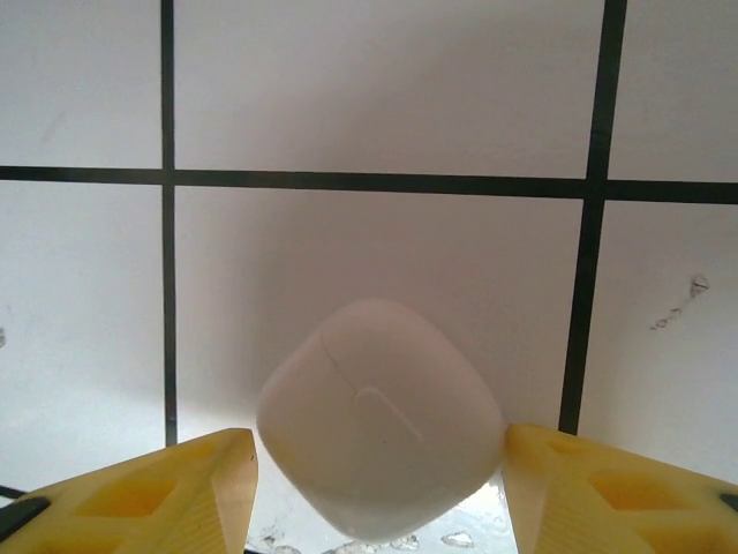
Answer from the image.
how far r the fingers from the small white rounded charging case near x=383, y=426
5 millimeters
